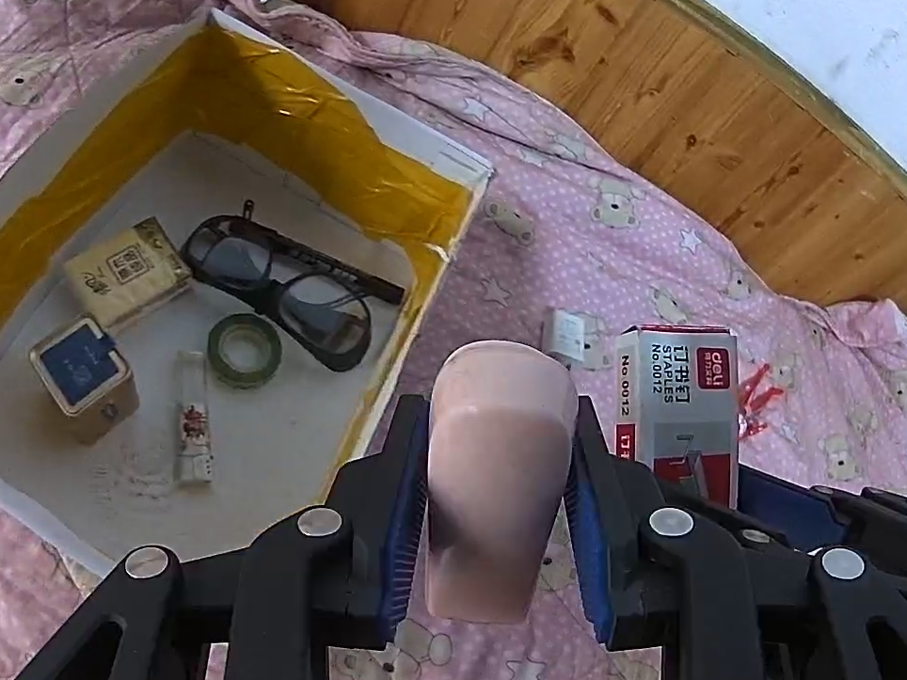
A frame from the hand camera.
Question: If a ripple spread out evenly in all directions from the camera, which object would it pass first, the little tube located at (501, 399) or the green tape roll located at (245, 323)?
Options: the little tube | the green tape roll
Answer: the little tube

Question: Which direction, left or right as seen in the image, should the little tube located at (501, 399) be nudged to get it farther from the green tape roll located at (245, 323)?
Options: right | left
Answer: right

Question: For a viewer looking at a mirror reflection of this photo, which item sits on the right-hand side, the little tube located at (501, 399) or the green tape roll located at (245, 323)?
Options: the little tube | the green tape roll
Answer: the green tape roll

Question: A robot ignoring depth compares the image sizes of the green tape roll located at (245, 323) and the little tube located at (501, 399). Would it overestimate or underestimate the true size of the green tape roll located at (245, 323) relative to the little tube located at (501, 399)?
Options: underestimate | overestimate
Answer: underestimate

